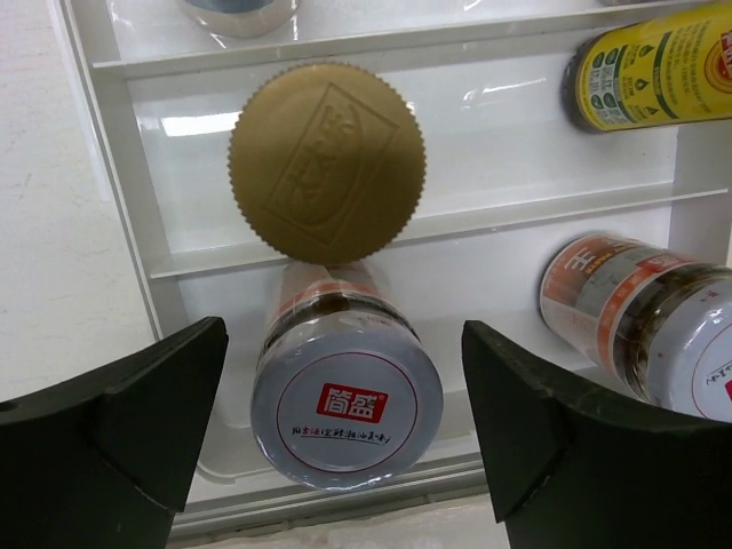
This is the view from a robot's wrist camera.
[request] How much more forward travel do the fingers need to be level with the yellow bottle?
[reply] 0.076m
[request] how far r the fingers from the jar at 347,399
[reply] 0.024m
[request] Is the yellow bottle sitting left or right of the fingertips?
[reply] right
